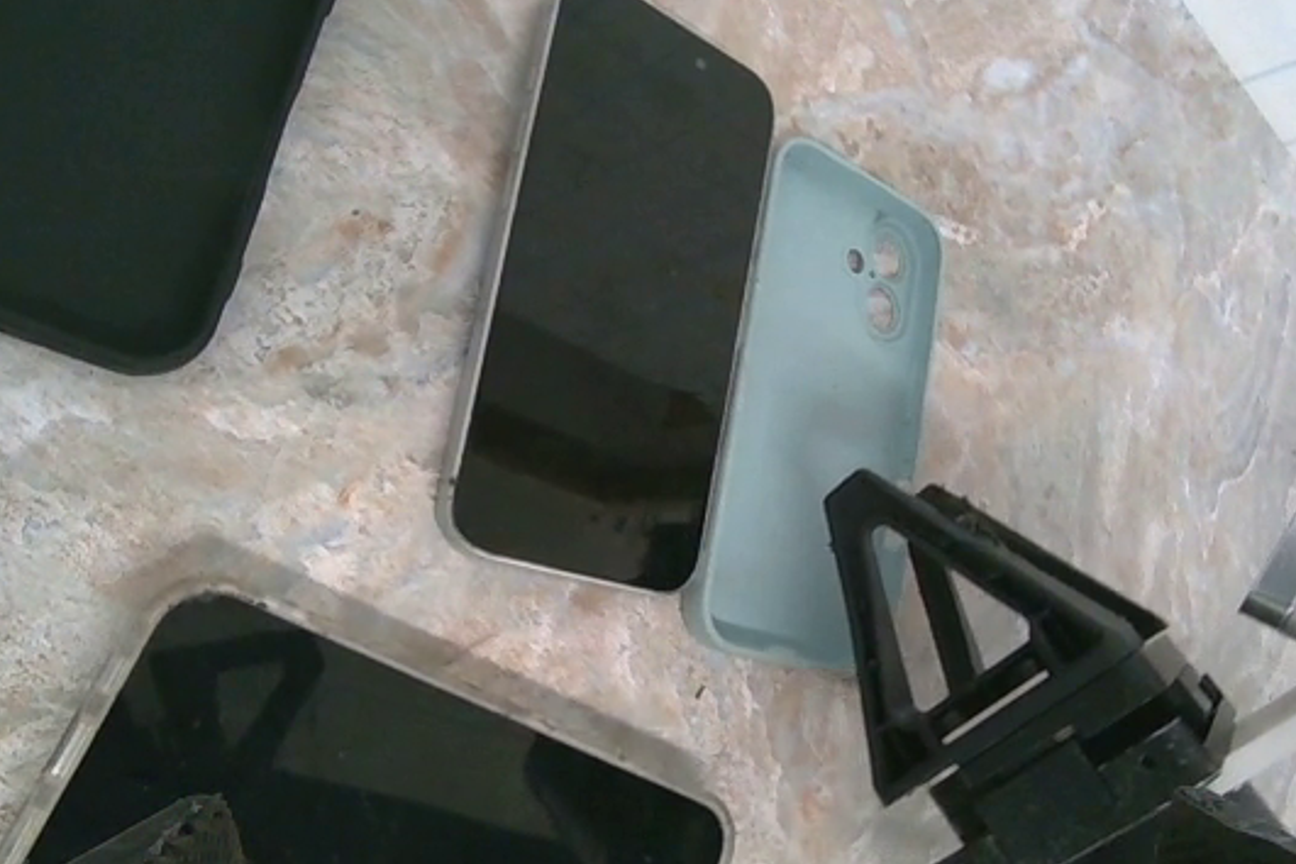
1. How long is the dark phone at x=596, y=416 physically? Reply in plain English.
The longest measurement of the dark phone at x=596, y=416 is around 14.4 cm.
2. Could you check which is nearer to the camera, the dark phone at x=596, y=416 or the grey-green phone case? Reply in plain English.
Of the dark phone at x=596, y=416 and the grey-green phone case, the shallower in depth is the dark phone.
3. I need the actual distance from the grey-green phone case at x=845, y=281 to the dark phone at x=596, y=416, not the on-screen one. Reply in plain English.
Going straight from the grey-green phone case at x=845, y=281 to the dark phone at x=596, y=416 covers 11.0 cm.
